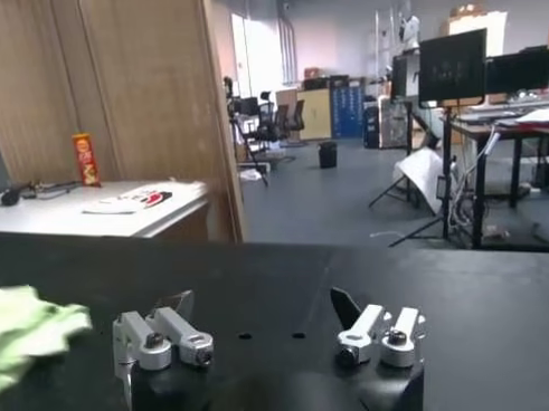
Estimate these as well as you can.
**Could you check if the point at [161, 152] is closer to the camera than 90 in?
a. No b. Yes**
b.

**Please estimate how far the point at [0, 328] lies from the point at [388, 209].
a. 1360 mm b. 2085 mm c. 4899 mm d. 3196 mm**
d.

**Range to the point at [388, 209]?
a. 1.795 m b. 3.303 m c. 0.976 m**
b.

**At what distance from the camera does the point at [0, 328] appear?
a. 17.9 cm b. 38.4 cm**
b.

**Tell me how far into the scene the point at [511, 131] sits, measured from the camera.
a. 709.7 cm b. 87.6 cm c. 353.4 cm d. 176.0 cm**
d.

